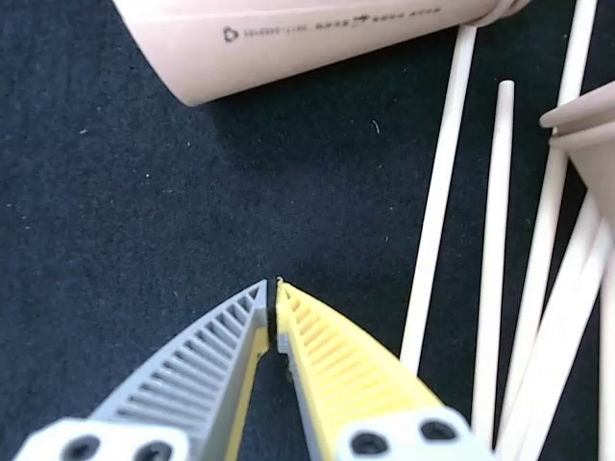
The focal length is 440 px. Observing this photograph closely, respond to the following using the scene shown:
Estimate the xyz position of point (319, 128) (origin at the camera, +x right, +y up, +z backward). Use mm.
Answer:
(7, 31, -138)

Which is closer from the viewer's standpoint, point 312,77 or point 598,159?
point 598,159

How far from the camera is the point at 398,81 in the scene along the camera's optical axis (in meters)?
0.139

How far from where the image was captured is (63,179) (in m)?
0.136

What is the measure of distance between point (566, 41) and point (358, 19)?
0.267ft

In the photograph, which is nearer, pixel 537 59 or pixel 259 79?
pixel 259 79

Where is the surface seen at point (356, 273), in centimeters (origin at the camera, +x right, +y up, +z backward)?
(1.8, -1.5, -13.4)

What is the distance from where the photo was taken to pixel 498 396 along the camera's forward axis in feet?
0.432

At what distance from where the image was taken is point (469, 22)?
12.5 centimetres

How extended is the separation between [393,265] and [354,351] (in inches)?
1.88

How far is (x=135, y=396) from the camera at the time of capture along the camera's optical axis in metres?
0.080

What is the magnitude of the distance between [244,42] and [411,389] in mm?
83

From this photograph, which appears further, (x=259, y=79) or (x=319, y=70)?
(x=319, y=70)

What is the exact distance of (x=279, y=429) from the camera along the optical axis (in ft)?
0.429

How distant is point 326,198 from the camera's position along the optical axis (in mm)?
136

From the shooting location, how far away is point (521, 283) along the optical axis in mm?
135

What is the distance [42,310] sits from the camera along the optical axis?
133 millimetres

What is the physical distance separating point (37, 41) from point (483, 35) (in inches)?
5.61

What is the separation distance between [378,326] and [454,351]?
2.4 centimetres

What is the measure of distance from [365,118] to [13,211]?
11.3cm

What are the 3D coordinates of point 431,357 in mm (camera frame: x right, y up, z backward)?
(41, -40, -133)
